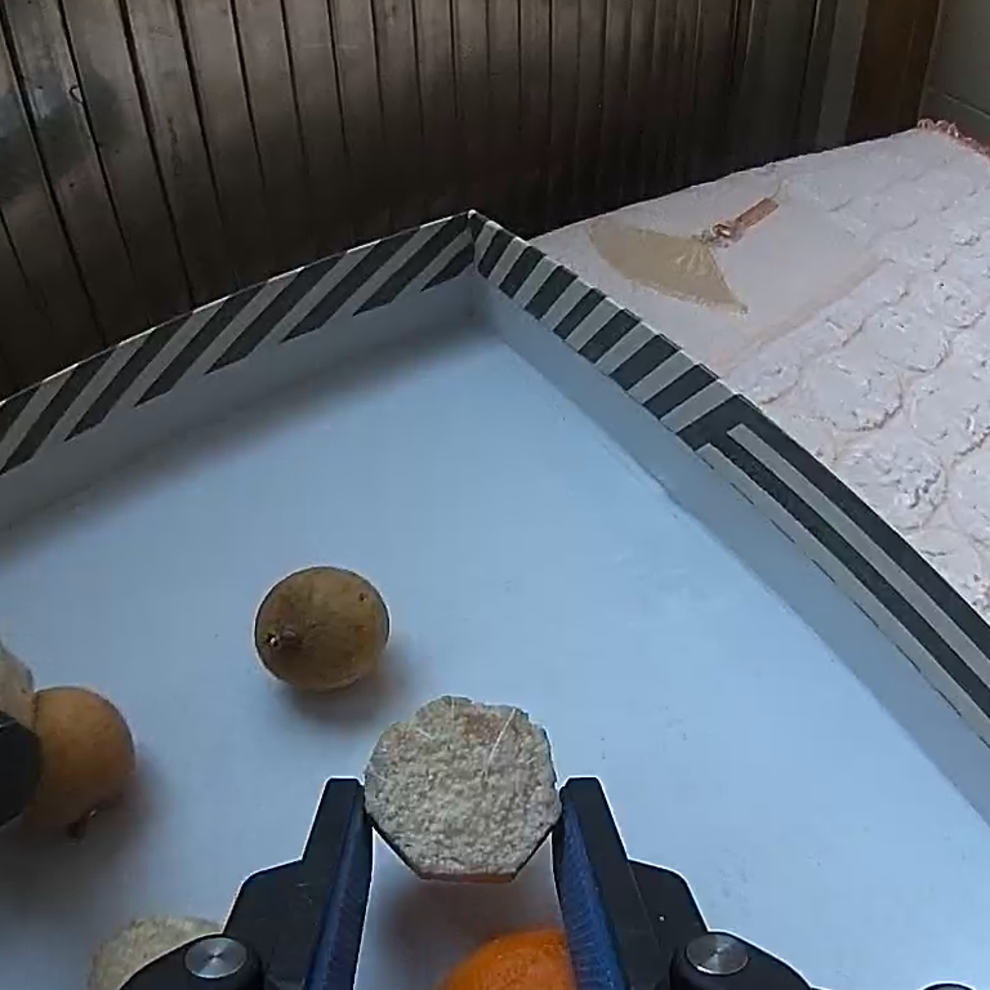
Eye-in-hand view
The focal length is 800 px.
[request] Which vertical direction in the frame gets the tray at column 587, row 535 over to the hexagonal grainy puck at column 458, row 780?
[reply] Down.
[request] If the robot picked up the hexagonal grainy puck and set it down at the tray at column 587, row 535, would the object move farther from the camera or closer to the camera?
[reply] Farther.
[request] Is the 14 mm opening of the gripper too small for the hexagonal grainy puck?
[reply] Yes.
